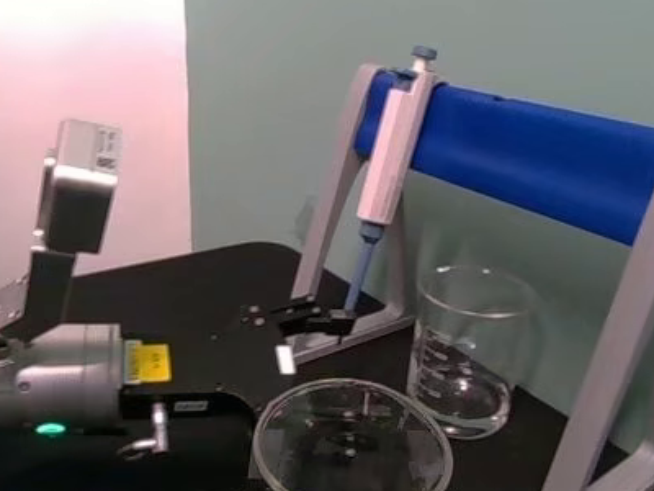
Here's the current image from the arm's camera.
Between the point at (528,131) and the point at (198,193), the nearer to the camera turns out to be the point at (528,131).
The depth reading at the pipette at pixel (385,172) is 493 mm.
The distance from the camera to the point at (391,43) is 656 mm.
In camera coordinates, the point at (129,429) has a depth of 498 mm.
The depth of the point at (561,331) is 554 mm.
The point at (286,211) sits 879 mm from the camera.
